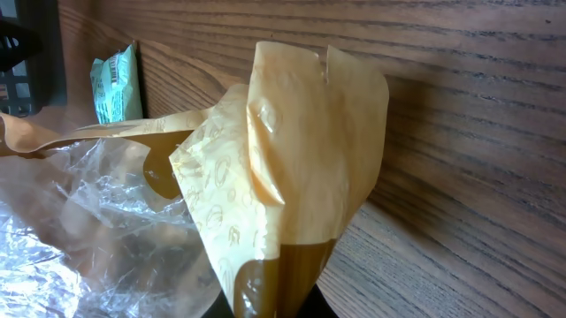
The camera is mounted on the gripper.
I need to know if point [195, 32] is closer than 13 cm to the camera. no
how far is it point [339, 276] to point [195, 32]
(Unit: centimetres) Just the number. 19.8
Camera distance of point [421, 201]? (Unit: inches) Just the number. 5.3
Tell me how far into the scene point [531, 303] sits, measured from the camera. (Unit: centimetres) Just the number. 11.4
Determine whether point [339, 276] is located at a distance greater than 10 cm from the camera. yes
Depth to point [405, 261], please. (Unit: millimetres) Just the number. 145
